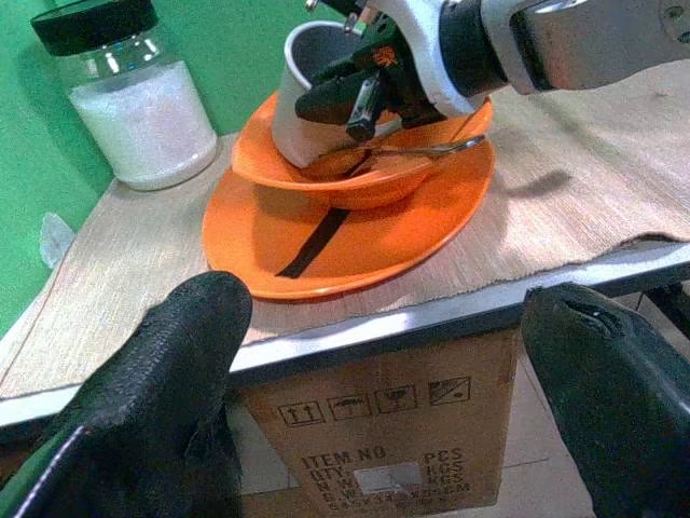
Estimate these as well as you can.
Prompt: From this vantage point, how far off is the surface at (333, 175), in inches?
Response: Approximately 13.2 inches.

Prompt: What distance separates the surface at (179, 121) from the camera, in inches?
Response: It's about 16.3 inches away.

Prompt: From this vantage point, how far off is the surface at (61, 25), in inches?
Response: Maybe 13.2 inches.

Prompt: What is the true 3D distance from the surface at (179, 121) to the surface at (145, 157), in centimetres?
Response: Around 4.6 centimetres.

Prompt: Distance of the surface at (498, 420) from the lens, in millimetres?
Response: Looks like 566 millimetres.

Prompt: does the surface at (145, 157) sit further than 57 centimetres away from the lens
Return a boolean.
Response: False

